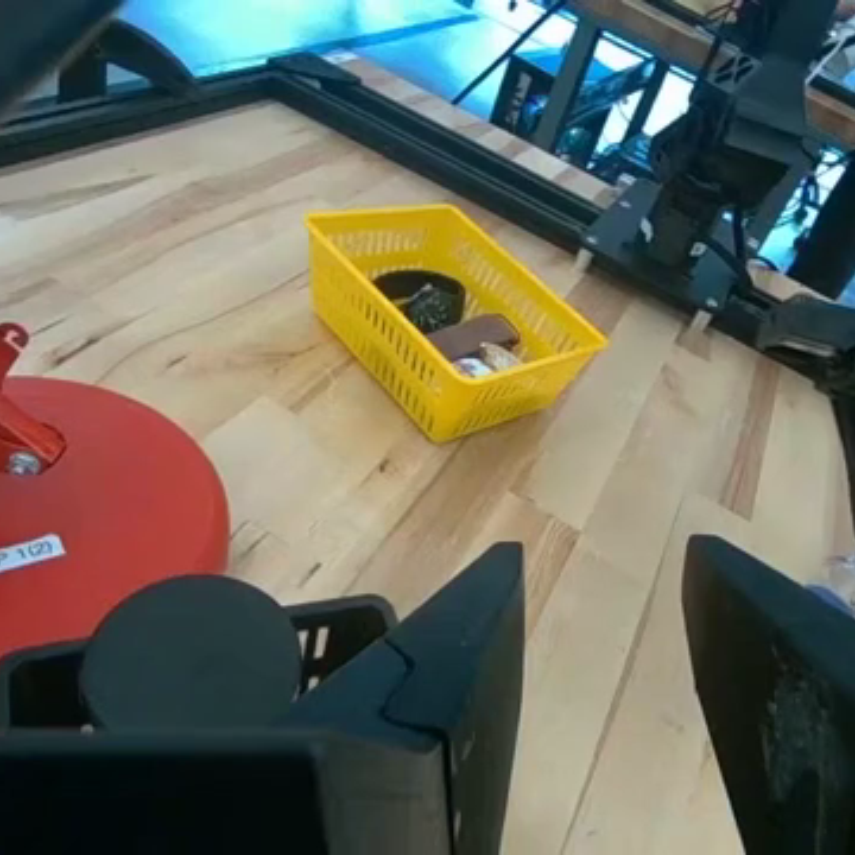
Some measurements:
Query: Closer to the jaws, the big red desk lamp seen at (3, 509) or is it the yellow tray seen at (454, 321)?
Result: the big red desk lamp
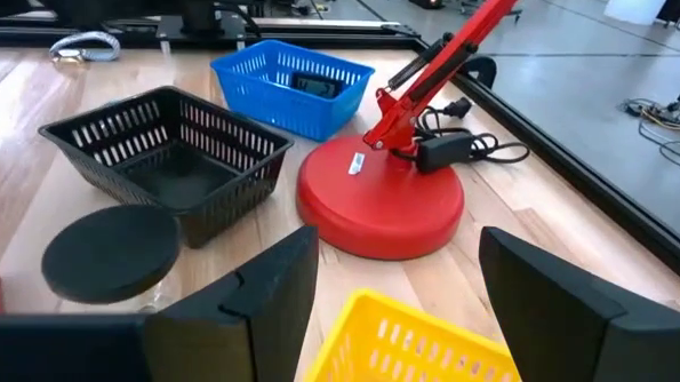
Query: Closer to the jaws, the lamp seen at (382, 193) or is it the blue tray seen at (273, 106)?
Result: the lamp
